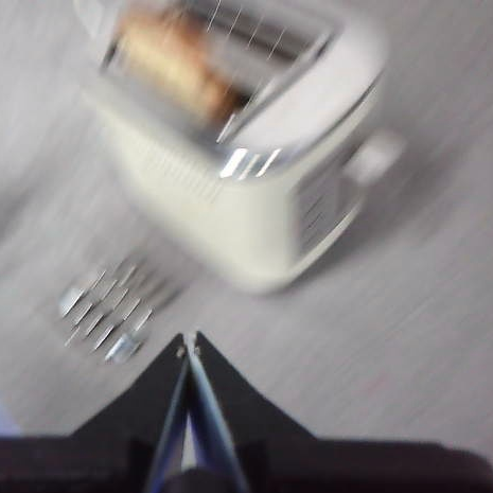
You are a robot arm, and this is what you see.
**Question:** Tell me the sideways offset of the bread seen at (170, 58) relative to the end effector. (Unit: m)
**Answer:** left: 0.016 m

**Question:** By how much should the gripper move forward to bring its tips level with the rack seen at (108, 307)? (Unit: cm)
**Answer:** ~34.6 cm

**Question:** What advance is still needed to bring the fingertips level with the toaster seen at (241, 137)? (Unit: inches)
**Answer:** ~9.6 in

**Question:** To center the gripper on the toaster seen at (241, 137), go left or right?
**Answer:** right

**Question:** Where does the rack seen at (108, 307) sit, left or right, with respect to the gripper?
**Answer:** left

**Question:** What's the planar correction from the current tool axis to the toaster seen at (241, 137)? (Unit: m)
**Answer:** right: 0.036 m, up: 0.025 m

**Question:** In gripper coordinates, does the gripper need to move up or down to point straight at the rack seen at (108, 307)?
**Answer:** down

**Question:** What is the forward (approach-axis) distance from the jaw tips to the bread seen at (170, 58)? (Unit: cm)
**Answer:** ~31.8 cm

